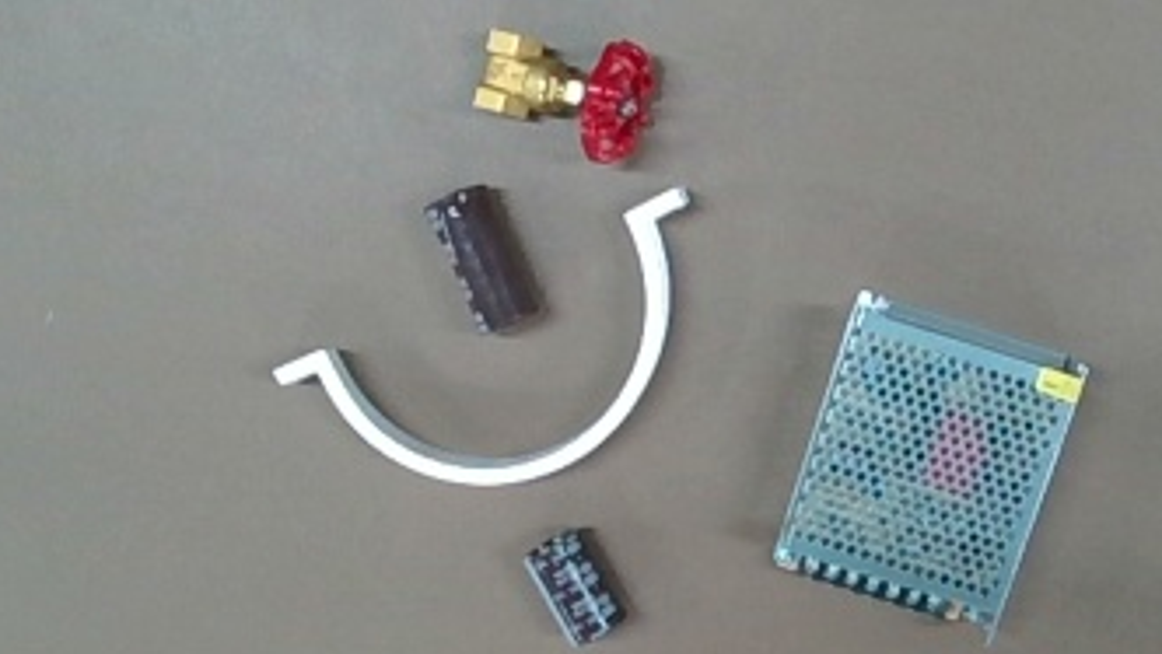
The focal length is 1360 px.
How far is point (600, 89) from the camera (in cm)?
55.2
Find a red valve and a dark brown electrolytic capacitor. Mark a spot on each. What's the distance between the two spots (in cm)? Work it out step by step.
Red valve: pixel (621, 89), depth ≈ 55.6 cm
Dark brown electrolytic capacitor: pixel (474, 222), depth ≈ 58.5 cm
Offset across the image ≈ 8.3 cm
Depth offset = 58.5 − 55.6 = 2.9 cm
Total distance = √(offset across the image² + depth offset²) = √(8.3² + 2.9²) = 8.8 cm
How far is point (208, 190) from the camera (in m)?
0.613
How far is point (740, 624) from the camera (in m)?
0.632
